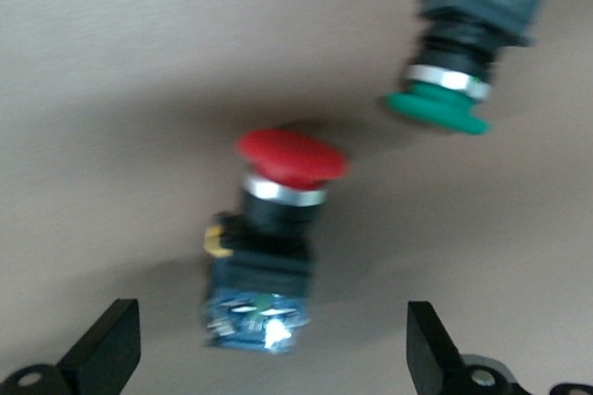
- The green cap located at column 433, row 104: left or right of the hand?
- Right
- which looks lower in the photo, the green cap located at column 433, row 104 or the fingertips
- The fingertips
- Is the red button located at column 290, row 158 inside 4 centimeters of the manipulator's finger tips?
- Nope
